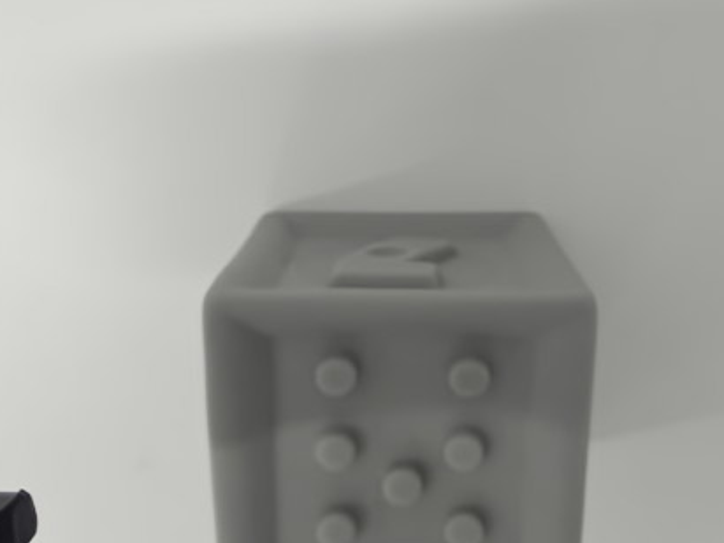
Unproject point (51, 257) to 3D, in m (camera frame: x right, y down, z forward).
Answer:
(-0.061, -0.003, 0.179)

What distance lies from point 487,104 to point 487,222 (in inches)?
0.87

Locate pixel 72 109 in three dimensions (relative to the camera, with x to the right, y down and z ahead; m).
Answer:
(-0.054, -0.030, 0.171)

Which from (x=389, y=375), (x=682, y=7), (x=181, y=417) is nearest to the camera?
(x=389, y=375)

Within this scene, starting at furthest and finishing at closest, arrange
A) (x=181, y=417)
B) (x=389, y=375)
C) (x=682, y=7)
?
(x=181, y=417) > (x=682, y=7) > (x=389, y=375)

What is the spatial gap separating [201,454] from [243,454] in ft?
0.199

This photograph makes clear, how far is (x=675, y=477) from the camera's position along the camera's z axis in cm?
18.5

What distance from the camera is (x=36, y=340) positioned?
0.184m

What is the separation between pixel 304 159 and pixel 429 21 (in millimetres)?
34

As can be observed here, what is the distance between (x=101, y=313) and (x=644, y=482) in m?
0.117

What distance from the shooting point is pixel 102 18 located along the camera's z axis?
0.166 m

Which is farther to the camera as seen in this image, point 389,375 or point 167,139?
point 167,139

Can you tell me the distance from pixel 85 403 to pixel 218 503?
0.065 metres

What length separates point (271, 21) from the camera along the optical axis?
165 mm

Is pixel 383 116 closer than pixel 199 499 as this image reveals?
Yes

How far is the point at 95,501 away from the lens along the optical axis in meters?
0.193

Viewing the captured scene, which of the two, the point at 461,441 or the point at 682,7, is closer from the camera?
the point at 461,441

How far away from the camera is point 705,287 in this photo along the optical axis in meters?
0.174

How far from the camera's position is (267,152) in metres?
0.171

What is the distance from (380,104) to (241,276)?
0.051m

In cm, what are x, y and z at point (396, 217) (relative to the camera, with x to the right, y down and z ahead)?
(0.7, -1.1, 17.2)

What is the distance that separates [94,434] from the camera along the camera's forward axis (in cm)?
18.8

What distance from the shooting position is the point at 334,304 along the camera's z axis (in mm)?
126
